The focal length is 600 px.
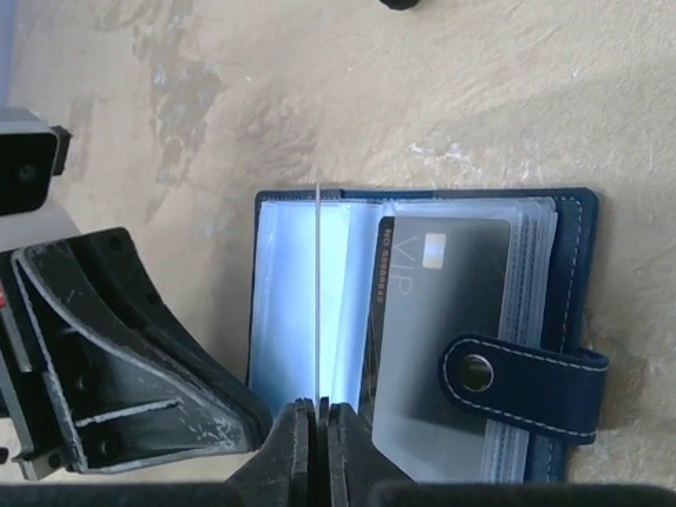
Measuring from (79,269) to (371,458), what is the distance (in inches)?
7.72

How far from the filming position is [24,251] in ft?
0.783

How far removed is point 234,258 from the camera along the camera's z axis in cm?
30.6

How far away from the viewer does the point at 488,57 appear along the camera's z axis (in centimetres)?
19.5

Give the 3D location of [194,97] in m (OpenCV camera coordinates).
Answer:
(-0.086, -0.093, 0.359)

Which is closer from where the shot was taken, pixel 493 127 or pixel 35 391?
pixel 493 127

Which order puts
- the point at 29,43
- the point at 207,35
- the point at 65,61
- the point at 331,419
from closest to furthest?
1. the point at 331,419
2. the point at 207,35
3. the point at 65,61
4. the point at 29,43

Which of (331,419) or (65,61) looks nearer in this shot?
(331,419)

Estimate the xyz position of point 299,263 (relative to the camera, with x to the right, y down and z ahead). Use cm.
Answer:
(-1.6, 0.4, 24.3)

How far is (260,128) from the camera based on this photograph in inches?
11.72

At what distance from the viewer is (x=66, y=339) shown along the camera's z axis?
24.7cm

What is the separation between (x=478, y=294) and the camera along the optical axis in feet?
0.569

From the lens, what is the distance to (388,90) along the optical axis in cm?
23.0

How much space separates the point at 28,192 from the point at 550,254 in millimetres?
222

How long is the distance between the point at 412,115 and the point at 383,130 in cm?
1.5

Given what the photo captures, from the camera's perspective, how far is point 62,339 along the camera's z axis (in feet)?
0.807

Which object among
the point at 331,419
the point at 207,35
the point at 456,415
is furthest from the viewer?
the point at 207,35

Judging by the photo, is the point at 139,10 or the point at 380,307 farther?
the point at 139,10

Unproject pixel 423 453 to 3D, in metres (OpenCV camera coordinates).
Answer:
(0.026, 0.062, 0.184)

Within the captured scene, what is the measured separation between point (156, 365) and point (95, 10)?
42.1 centimetres

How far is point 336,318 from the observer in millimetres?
223

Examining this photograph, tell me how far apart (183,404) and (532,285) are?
142 millimetres

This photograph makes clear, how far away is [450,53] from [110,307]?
17.2 centimetres
